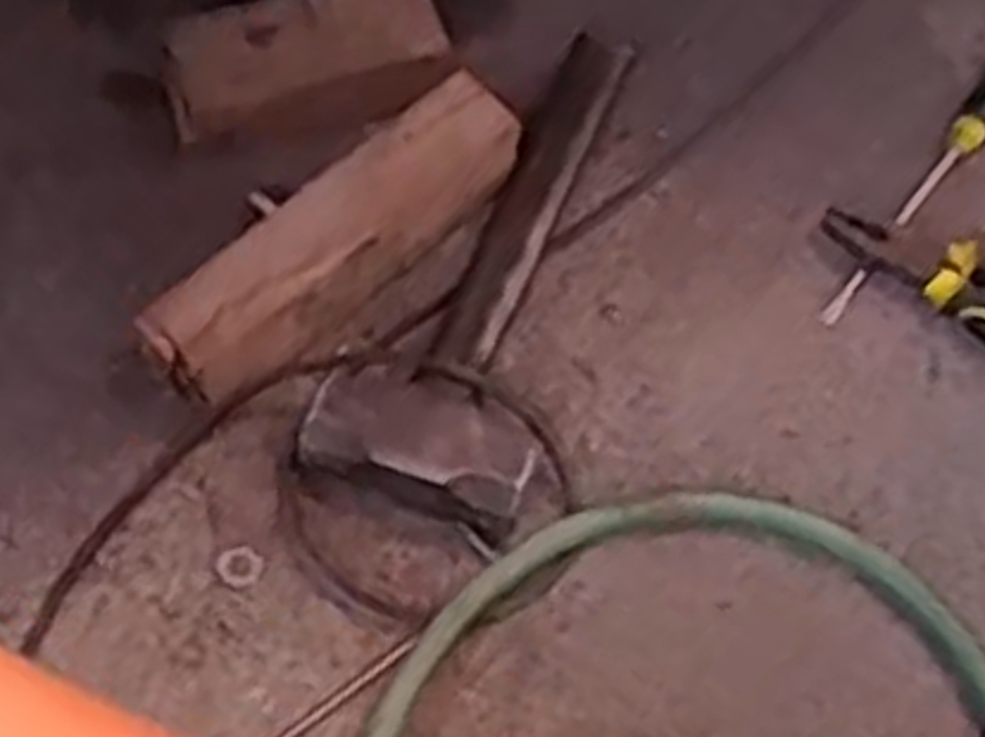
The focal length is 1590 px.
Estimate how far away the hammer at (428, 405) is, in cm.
87.1
